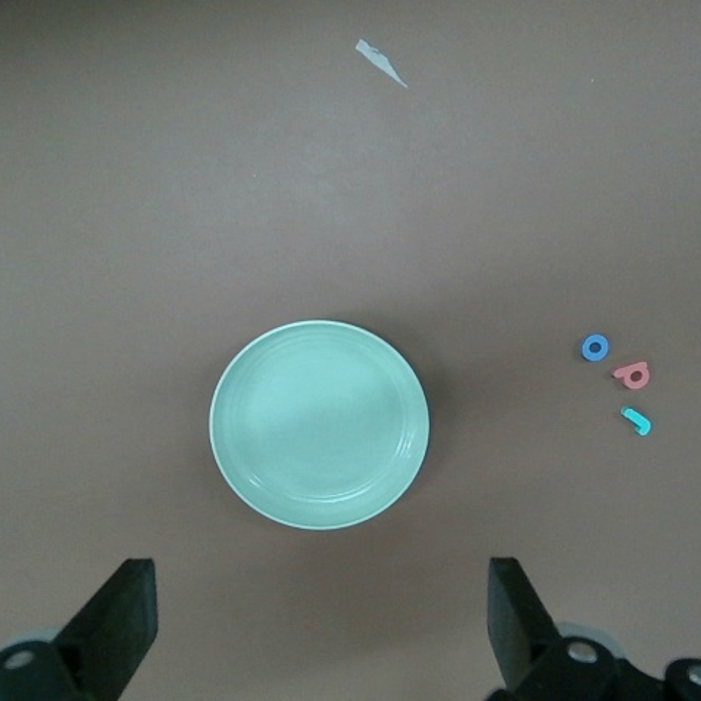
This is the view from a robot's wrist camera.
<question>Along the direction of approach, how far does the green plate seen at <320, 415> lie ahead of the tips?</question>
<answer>About 0.366 m.</answer>
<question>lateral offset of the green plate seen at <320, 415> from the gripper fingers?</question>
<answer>It's 0.027 m to the left.</answer>
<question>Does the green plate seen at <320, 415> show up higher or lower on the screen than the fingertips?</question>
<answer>In the image, the green plate seen at <320, 415> appears higher than the fingertips.</answer>
